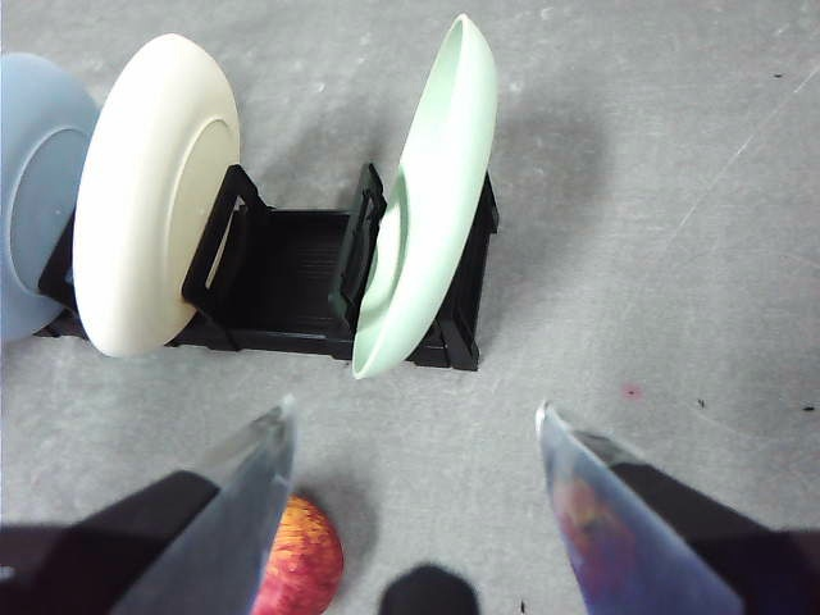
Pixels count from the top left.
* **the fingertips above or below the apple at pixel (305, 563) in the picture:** above
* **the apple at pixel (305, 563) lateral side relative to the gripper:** left
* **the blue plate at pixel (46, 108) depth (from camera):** 14 inches
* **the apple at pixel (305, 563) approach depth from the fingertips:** 4 inches
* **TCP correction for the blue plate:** left by 9 inches, then up by 2 inches
